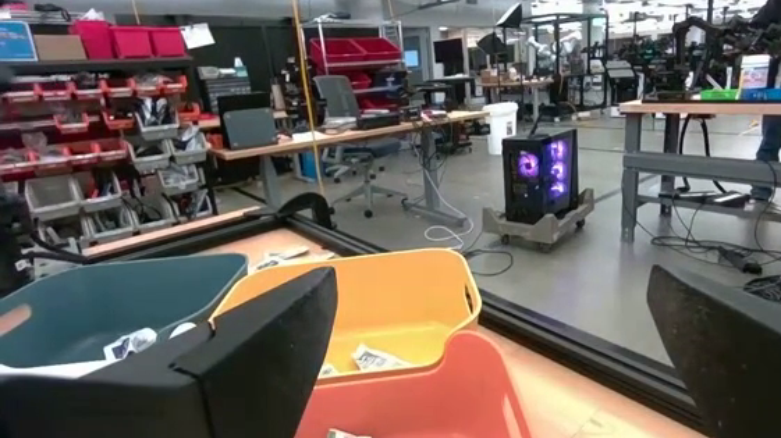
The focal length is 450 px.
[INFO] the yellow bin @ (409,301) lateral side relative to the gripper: Left.
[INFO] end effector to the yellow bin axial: 11.4 inches.
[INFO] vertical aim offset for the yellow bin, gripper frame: Down by 7.6 inches.
